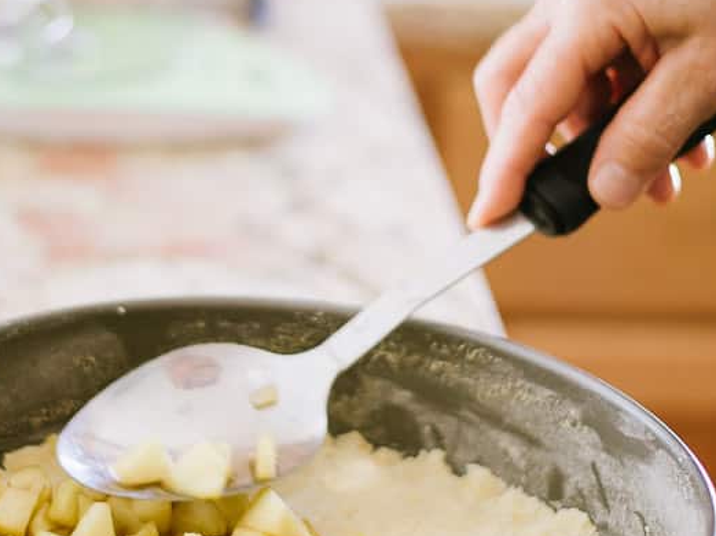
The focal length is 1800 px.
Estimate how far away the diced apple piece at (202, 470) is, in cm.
82.8
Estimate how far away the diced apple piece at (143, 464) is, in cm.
82.8
